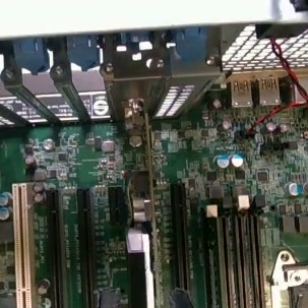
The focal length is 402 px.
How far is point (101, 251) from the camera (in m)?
0.267
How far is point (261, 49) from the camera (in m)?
0.199
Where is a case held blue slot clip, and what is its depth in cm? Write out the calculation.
Position in the image: (31, 55)
Opposite edges: (15, 58), (47, 53)
Size in pixels = √((47 − 15)² + (58 − 53)²) = 32 px
True size ≈ 1.2 cm
Depth = focal length × true size ÷ size in pixels = 402 × 1.2 ÷ 32 = 15.1 cm
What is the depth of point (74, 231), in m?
0.268
